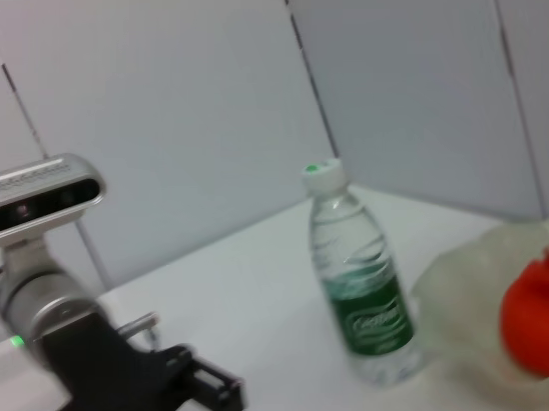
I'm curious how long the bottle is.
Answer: 0.177 m
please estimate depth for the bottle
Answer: 0.436 m
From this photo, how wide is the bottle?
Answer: 0.058 m
